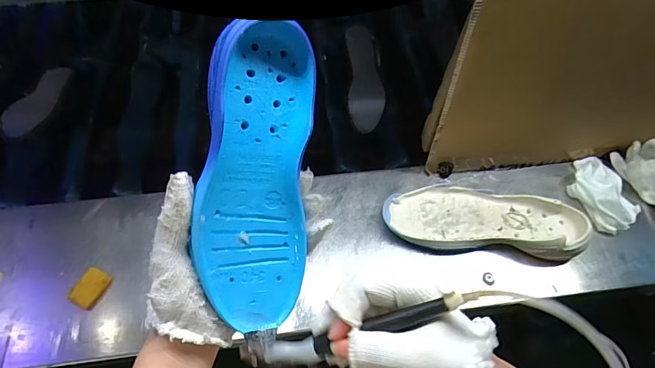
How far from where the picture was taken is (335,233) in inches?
23.56

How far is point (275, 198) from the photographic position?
324mm

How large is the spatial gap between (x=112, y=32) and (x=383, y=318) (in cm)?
94.6

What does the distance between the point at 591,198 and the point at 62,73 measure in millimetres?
947

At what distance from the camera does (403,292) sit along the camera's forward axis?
276 millimetres

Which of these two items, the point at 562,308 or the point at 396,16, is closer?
the point at 562,308

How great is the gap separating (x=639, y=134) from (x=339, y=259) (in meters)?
0.522

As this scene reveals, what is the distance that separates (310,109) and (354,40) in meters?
0.543

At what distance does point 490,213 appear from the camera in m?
0.605

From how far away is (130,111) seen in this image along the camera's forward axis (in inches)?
31.92

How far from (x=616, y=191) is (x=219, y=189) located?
61.3 centimetres

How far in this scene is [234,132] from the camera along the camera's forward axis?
29.8 cm

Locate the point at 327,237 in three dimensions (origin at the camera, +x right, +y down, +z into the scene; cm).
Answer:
(0.0, 8.0, 59.5)

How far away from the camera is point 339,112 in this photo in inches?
30.46

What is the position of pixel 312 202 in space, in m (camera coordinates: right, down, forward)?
(-0.012, 0.016, 0.340)

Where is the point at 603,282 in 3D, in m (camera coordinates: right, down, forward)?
(0.387, 0.138, 0.565)

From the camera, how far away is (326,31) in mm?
923

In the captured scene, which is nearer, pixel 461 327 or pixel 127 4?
pixel 461 327

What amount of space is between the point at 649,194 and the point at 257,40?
2.171 feet

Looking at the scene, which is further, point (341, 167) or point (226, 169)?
point (341, 167)

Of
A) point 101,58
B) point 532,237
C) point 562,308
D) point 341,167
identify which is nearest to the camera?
point 562,308

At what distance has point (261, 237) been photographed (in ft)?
1.064

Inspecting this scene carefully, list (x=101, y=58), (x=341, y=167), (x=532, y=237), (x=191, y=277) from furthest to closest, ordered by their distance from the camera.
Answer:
(x=101, y=58)
(x=341, y=167)
(x=532, y=237)
(x=191, y=277)
